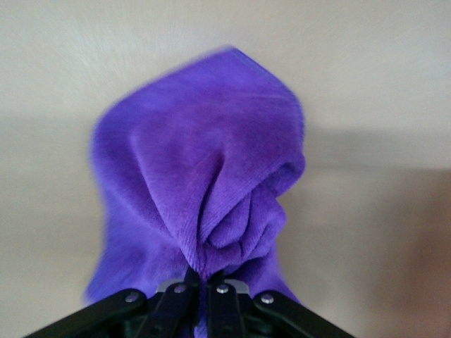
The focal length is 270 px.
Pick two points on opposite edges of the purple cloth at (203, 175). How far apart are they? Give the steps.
Real size ≈ 13.6 cm
Opposite edges: (95, 172), (297, 179)
Apparent size = √((297 - 95)² + (179 - 172)²) = 202 px
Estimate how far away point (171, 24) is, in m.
0.183
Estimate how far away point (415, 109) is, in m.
0.197
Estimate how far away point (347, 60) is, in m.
0.189
